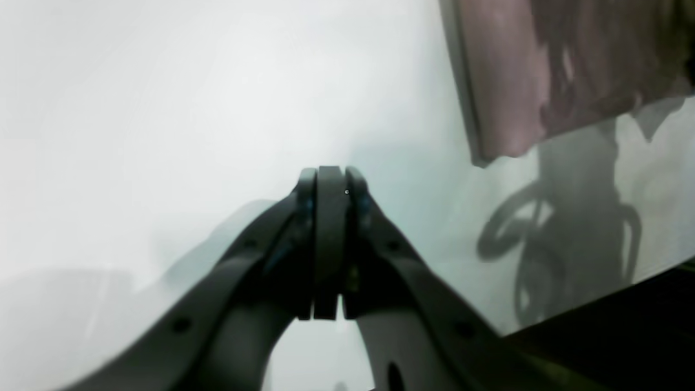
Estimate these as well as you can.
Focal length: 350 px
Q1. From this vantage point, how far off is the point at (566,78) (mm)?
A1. about 261mm

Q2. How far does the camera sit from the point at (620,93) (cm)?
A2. about 29.0cm

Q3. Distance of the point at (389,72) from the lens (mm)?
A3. about 218mm

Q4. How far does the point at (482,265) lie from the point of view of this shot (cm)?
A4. about 26.4cm

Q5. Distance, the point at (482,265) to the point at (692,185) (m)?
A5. about 0.281m

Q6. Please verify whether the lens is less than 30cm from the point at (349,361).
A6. yes

